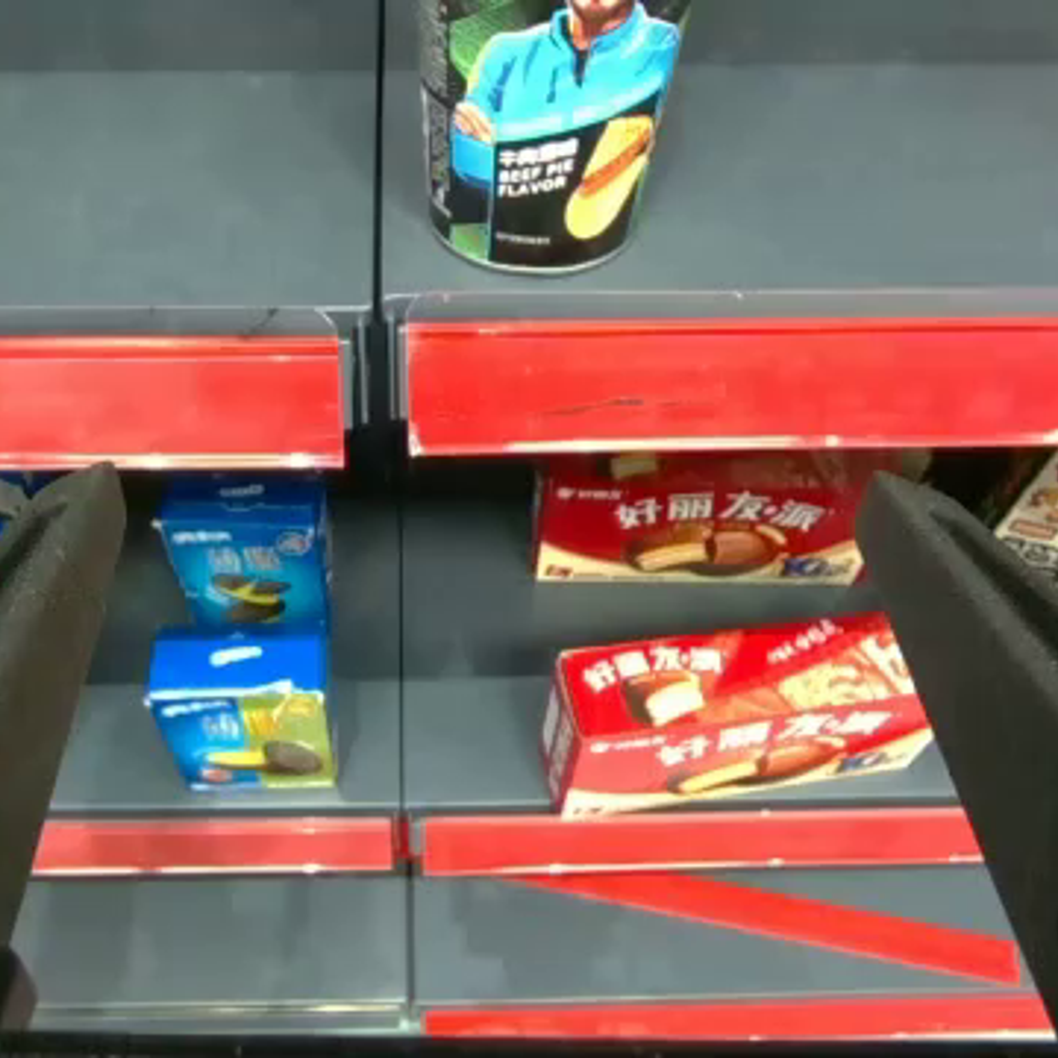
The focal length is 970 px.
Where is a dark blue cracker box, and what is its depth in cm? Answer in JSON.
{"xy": [239, 518], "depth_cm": 58.3}
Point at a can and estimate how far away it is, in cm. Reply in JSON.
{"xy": [545, 72], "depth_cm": 26.4}
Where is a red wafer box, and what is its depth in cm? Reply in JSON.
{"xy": [730, 715], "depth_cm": 54.7}
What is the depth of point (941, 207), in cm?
32.7
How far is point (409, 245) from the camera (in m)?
0.310
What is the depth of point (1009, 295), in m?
0.299
